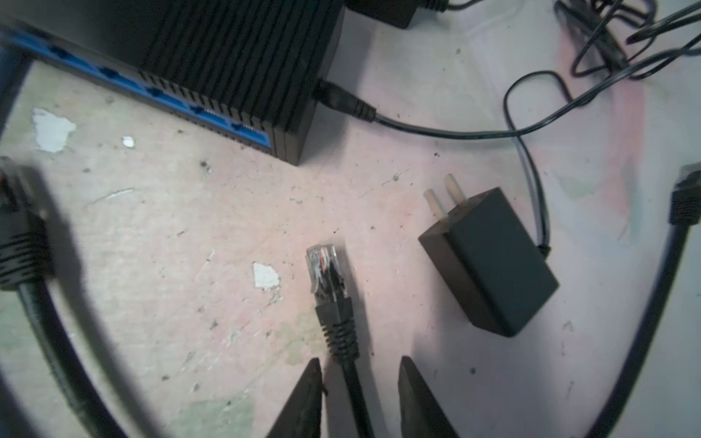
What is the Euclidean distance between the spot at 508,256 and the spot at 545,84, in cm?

12 centimetres

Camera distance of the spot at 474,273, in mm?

98 millimetres

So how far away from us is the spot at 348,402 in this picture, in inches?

4 inches

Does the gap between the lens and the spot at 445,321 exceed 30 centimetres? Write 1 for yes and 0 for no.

0

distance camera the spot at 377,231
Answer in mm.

118 millimetres

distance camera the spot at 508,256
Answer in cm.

10 centimetres

